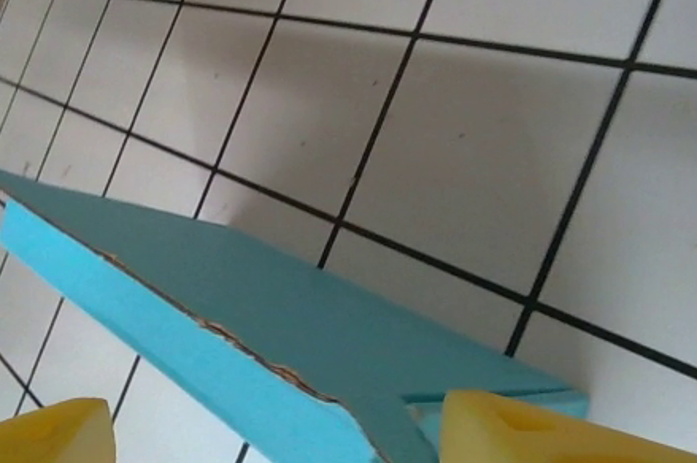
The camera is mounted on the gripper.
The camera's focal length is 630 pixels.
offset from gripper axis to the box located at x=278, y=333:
Right by 0.003 metres, down by 0.037 metres.
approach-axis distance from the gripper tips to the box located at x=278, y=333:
0.068 metres.
